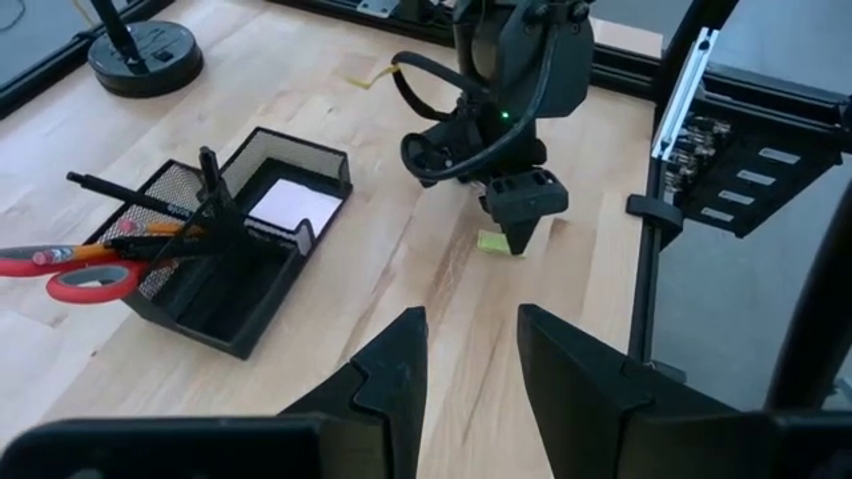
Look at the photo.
the organizer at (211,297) horizontal offset from tool tip (millimetres) = 204 left
forward distance from the gripper tips along the gripper's axis to the organizer (millimetres) = 243
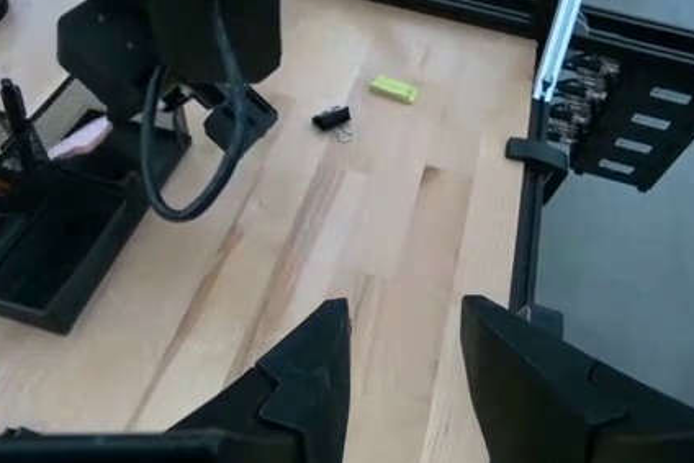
the organizer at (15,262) horizontal offset from tool tip (millimetres) = 262 left
forward distance from the gripper tips along the gripper's axis to the organizer (millimetres) = 259
